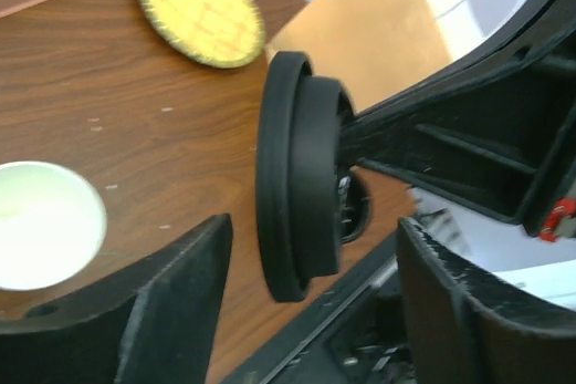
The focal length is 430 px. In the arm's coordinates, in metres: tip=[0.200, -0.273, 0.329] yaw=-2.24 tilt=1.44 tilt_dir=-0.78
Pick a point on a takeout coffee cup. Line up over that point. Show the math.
Takeout coffee cup: at (40, 216)
Spot straight below the gripper: (76, 343)
Error right in the picture ≈ -0.062 m
Error up in the picture ≈ 0.064 m
Picture right, in the arm's axes = (cos(yaw), sin(yaw)) = (cos(-2.24), sin(-2.24)) = (-0.620, -0.784)
Picture up, in the arm's axes = (-sin(yaw), cos(yaw)) = (0.784, -0.620)
Move = error right * picture right + error up * picture up = -0.062 * (-0.620, -0.784) + 0.064 * (0.784, -0.620) = (0.089, 0.009) m
Target = tip + move = (0.200, -0.273) + (0.089, 0.009) = (0.289, -0.264) m
Length of the move = sqrt(0.089^2 + 0.009^2) = 0.089 m
Lined up before moving (within 0.02 m)? 0.089 >= 0.02, so no
